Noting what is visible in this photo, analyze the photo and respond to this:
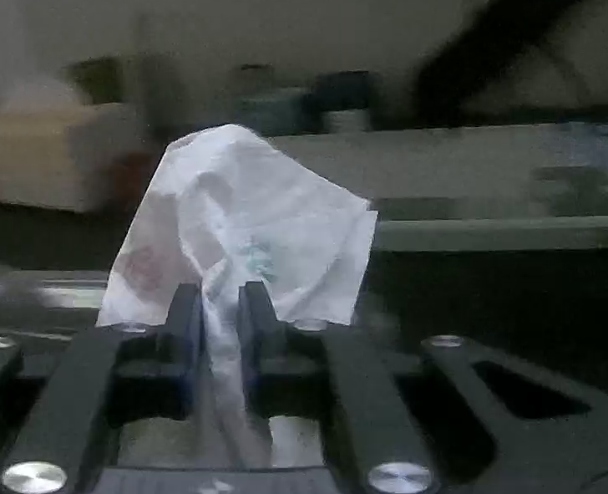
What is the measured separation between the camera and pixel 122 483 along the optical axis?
0.059m

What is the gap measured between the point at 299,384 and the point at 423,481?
3.2cm

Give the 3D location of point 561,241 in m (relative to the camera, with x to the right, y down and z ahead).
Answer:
(0.145, 0.001, 0.333)

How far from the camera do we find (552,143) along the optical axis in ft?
1.315

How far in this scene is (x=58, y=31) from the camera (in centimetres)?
74.1

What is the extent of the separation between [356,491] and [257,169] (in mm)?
99

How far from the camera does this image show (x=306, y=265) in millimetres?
144

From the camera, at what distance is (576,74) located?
0.557 meters

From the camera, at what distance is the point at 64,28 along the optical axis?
73.5 centimetres

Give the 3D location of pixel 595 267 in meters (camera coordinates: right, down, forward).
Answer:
(0.156, 0.016, 0.312)

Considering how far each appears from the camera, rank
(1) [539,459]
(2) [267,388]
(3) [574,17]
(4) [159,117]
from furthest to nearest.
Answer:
1. (4) [159,117]
2. (3) [574,17]
3. (2) [267,388]
4. (1) [539,459]

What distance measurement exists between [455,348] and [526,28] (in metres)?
0.526

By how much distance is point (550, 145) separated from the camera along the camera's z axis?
40.2 centimetres

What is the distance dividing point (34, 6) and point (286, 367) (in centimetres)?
80.5

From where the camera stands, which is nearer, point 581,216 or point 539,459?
point 539,459

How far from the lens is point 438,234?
13.95 inches

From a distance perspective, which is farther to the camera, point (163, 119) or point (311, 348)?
point (163, 119)

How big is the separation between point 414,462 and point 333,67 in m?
0.617

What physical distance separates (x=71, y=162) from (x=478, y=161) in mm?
309

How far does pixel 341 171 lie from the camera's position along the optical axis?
16.78 inches

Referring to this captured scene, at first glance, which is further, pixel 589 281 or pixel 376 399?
pixel 589 281

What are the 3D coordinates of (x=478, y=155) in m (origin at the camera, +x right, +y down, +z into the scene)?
(0.117, -0.057, 0.407)

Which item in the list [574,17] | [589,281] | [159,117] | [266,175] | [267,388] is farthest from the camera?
[159,117]
